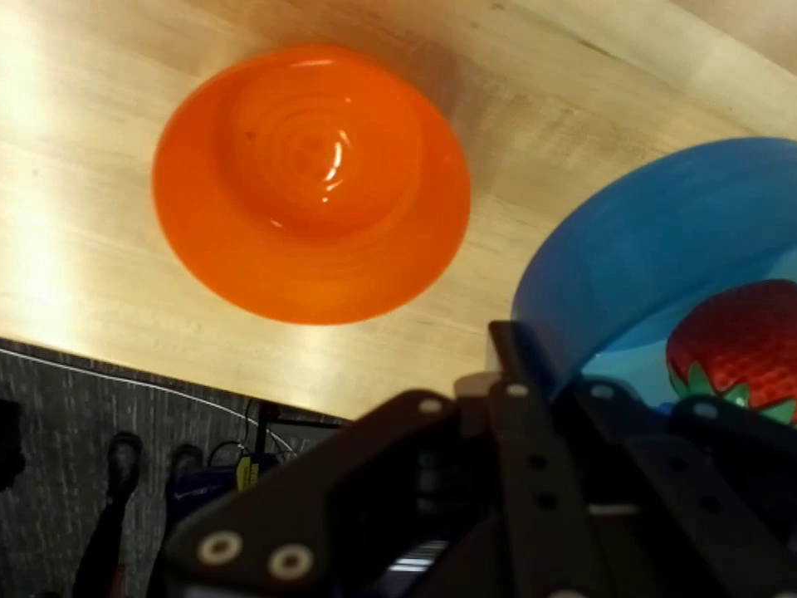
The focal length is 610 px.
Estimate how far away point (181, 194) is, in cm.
24.3
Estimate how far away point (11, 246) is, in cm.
29.1
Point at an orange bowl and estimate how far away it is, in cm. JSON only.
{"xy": [313, 273], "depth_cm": 29.1}
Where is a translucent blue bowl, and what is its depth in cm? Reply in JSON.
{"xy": [674, 232], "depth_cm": 12.6}
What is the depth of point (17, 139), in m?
0.26
